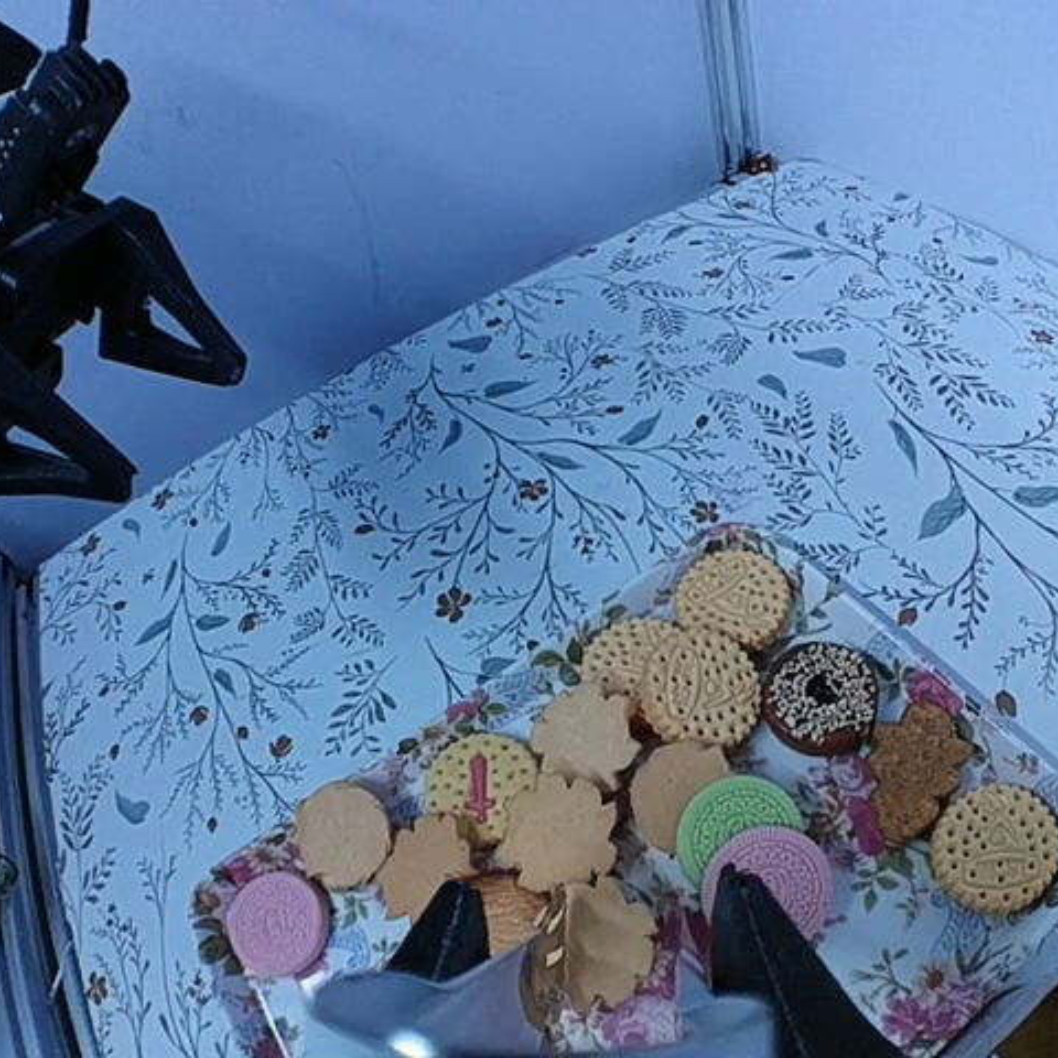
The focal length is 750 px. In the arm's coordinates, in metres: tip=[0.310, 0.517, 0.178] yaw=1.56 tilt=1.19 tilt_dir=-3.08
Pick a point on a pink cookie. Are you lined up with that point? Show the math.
Pink cookie: at (276, 915)
Going straight down, the gripper lands at: (691, 1009)
Error right in the image ≈ -0.156 m
Error up in the image ≈ 0.033 m
Image right, in the arm's axes = (cos(yaw), sin(yaw)) = (cos(1.56), sin(1.56)) = (0.011, 1.000)
Image up, in the arm's axes = (-sin(yaw), cos(yaw)) = (-1.000, 0.011)
Move = error right × image right + error up × image up = -0.156 × (0.011, 1.000) + 0.033 × (-1.000, 0.011) = (-0.035, -0.156) m
New position = tip + move = (0.310, 0.517) + (-0.035, -0.156) = (0.275, 0.361) m
Length of the move = √((-0.035)² + (-0.156)²) = 0.160 m
Lined up (within 0.02 m)? 0.160 ≥ 0.02, so no
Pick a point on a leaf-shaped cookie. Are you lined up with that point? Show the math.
Leaf-shaped cookie: at (580, 737)
Going straight down, the gripper lands at: (691, 1009)
Error right in the image ≈ -0.032 m
Error up in the image ≈ 0.100 m
Image right, in the arm's axes = (cos(yaw), sin(yaw)) = (cos(1.56), sin(1.56)) = (0.011, 1.000)
Image up, in the arm's axes = (-sin(yaw), cos(yaw)) = (-1.000, 0.011)
Move = error right × image right + error up × image up = -0.032 × (0.011, 1.000) + 0.100 × (-1.000, 0.011) = (-0.100, -0.031) m
New position = tip + move = (0.310, 0.517) + (-0.100, -0.031) = (0.210, 0.486) m
Length of the move = √((-0.100)² + (-0.031)²) = 0.105 m
Lined up (within 0.02 m)? 0.105 ≥ 0.02, so no
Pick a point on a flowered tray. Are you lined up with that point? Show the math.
Flowered tray: at (920, 959)
Going straight down, the gripper lands at: (691, 1009)
Error right in the image ≈ 0.078 m
Error up in the image ≈ 0.006 m
Image right, in the arm's axes = (cos(yaw), sin(yaw)) = (cos(1.56), sin(1.56)) = (0.011, 1.000)
Image up, in the arm's axes = (-sin(yaw), cos(yaw)) = (-1.000, 0.011)
Move = error right × image right + error up × image up = 0.078 × (0.011, 1.000) + 0.006 × (-1.000, 0.011) = (-0.005, 0.078) m
New position = tip + move = (0.310, 0.517) + (-0.005, 0.078) = (0.305, 0.595) m
Length of the move = √((-0.005)² + 0.078²) = 0.078 m
Lined up (within 0.02 m)? 0.078 ≥ 0.02, so no
